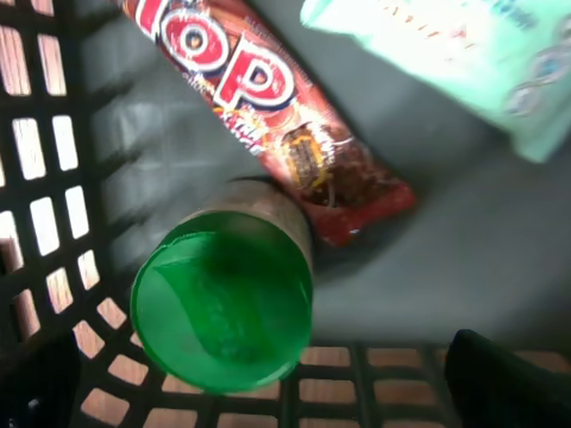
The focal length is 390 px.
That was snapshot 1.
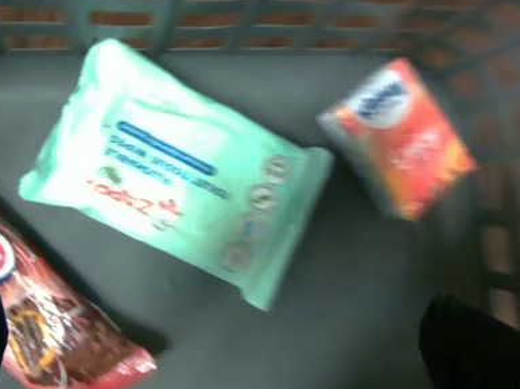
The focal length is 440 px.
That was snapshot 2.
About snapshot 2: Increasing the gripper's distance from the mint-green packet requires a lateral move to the right.
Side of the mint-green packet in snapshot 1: right.
